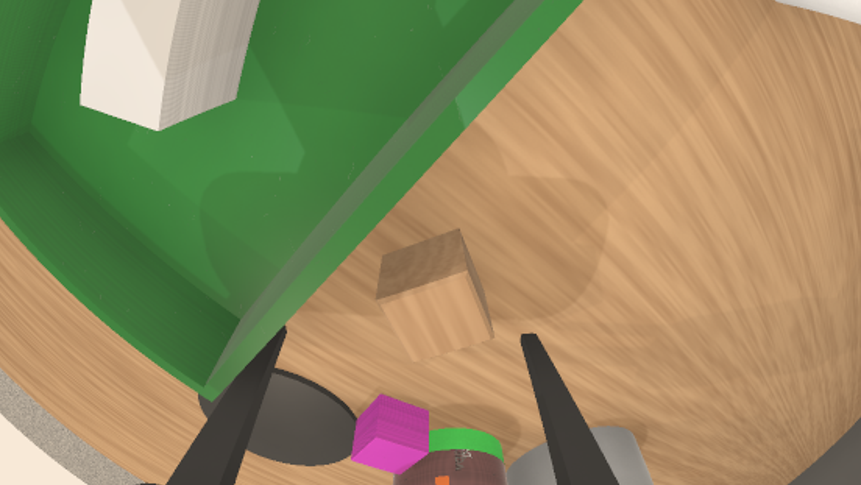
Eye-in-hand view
**Question:** Based on this wrist cam shot, is the tray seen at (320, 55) left of where the TCP is now? Return a boolean.
**Answer:** True

**Question:** how do i move the hand so it points straight at the cube seen at (390, 435), left/right and up/down
Measure in cm. A rough figure will do. Leave out the unit. Positive means right and up.
**Answer:** (-1, -5)

**Question:** alignment move for the coaster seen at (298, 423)? Measure in cm. A rough figure will do. Leave out the unit. Use signs: + is right and up.
**Answer:** (-6, -8)

**Question:** Measure how far the block seen at (170, 16) is from the gripper's fingertips. Measure in cm. A rough figure will do. Leave out the unit.
**Answer:** 14

**Question:** Is the cube seen at (434, 297) right of the gripper or left of it?
**Answer:** right

